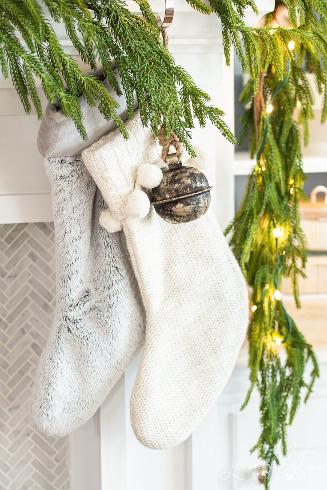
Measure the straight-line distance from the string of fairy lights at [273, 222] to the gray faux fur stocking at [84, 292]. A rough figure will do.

352 mm

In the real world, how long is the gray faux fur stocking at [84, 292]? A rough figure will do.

448 mm

